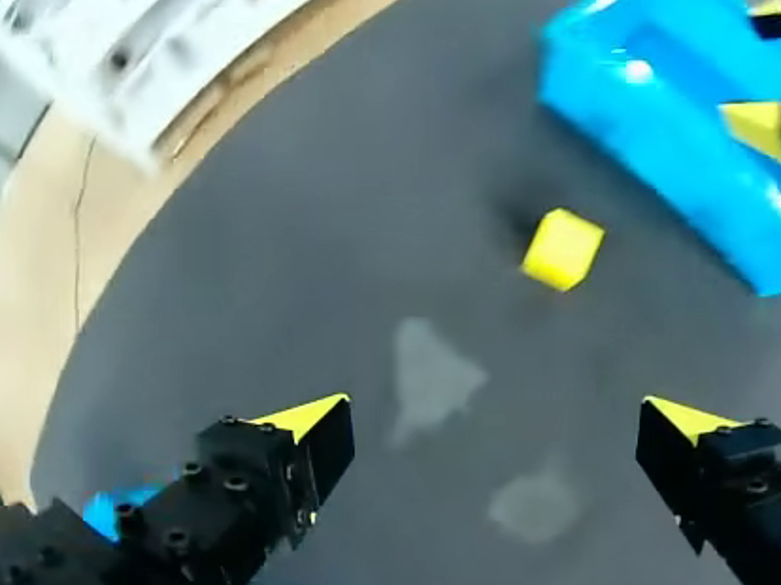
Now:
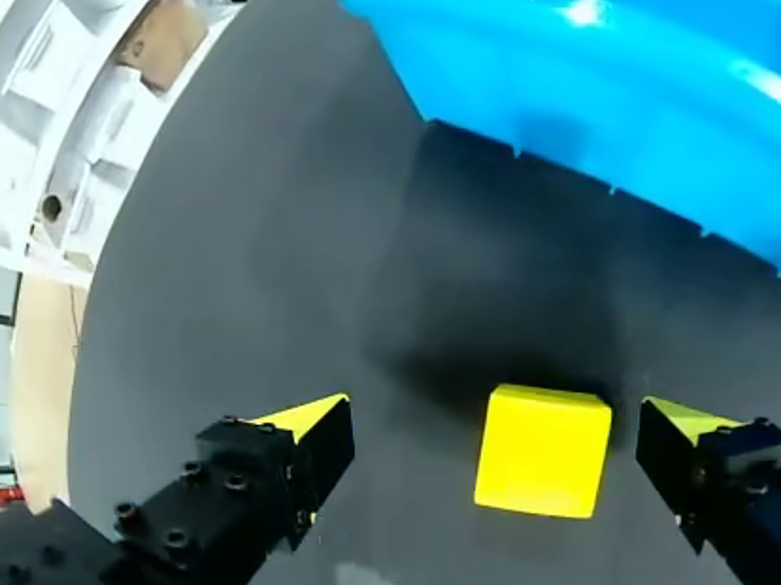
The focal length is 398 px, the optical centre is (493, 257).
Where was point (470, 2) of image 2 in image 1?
[594, 63]
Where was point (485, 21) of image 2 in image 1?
[597, 72]
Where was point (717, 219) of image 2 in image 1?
[665, 186]
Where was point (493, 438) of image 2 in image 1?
[548, 229]
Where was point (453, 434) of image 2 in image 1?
[513, 247]
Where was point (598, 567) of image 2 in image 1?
[568, 351]
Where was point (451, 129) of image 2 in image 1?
[555, 112]
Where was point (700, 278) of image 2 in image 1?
[652, 215]
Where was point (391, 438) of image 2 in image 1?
[479, 241]
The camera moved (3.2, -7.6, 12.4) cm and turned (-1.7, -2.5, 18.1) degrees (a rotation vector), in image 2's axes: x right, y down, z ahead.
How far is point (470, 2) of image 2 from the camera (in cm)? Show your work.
In image 1: (594, 63)
Lens distortion: too large to triangulate
Estimated depth ≈ 6.9 cm
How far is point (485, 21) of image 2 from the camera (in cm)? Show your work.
In image 1: (597, 72)
Lens distortion: too large to triangulate
Estimated depth ≈ 7.0 cm
